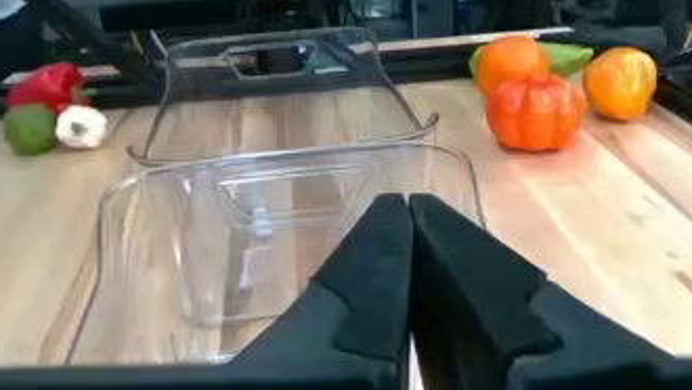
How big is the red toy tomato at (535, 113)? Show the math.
Physical size: about 8.1 cm
Edge pixels: (487, 113), (584, 113)
Apparent size = 584 - 487 = 97 px
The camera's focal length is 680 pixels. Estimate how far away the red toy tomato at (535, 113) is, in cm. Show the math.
Depth = focal length * physical size / apparent size = 680 * 8.1 / 97 = 56.8 cm
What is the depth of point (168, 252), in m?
0.463
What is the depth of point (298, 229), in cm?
48.2
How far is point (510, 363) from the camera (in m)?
0.059
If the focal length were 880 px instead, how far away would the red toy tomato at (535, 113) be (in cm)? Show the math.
Depth = focal length * physical size / apparent size = 880 * 8.1 / 97 = 73.5 cm
